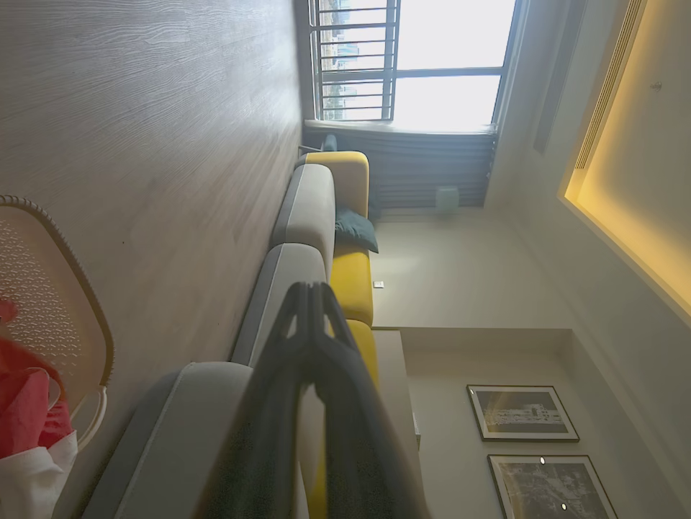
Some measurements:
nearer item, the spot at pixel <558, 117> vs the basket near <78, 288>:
basket near <78, 288>
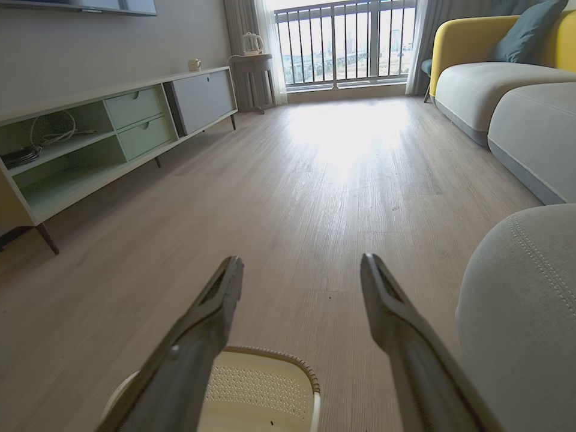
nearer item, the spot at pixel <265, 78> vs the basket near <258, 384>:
basket near <258, 384>
